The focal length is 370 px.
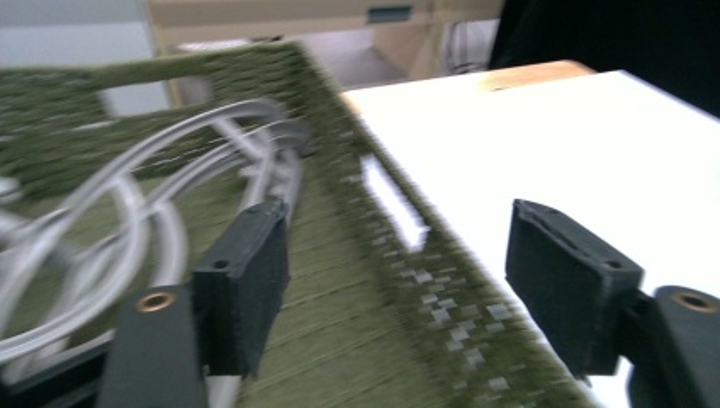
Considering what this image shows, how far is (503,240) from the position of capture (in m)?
0.34

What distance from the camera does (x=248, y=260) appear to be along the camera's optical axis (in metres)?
0.07

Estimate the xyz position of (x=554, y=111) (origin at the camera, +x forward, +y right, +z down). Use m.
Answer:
(0.535, 0.283, -0.135)

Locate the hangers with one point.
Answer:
[162,148]

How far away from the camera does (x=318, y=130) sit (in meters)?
0.34

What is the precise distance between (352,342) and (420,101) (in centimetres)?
37.7

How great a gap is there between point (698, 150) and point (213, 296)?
0.65 metres

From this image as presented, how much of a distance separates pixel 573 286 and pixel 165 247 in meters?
0.24

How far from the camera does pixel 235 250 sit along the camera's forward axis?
0.07m

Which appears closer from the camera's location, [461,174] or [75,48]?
[461,174]

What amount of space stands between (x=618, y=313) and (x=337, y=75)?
1.92 meters

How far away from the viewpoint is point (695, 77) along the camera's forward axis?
3.181 feet

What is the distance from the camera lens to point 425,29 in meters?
1.73

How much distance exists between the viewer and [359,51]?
210.2 cm

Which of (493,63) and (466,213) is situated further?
(493,63)

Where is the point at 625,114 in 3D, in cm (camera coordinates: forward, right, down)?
(54.7, 39.7, -13.4)

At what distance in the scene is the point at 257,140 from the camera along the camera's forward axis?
1.107 ft
